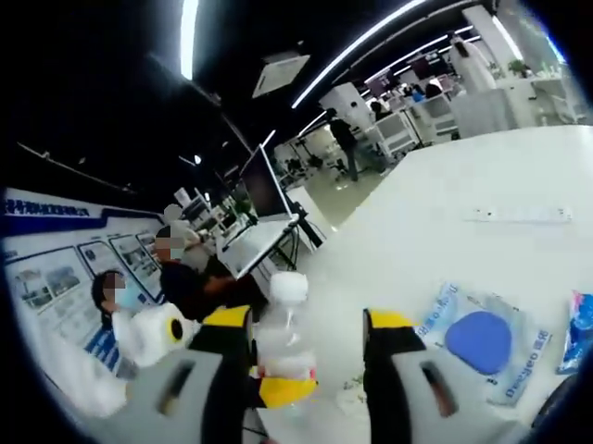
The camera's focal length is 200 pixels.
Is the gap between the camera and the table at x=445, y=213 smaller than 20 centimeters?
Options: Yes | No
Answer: No
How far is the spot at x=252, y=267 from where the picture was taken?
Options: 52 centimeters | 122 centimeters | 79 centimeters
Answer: 52 centimeters
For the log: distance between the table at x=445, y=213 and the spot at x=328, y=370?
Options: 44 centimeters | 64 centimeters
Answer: 44 centimeters
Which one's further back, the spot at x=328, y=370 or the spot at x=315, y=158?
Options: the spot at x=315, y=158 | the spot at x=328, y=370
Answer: the spot at x=315, y=158
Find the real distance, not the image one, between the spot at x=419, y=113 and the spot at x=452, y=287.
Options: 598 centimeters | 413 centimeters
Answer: 413 centimeters
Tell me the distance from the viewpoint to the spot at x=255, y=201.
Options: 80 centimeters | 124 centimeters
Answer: 80 centimeters
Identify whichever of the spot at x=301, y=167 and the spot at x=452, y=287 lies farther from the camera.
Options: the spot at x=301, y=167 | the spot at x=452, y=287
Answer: the spot at x=301, y=167
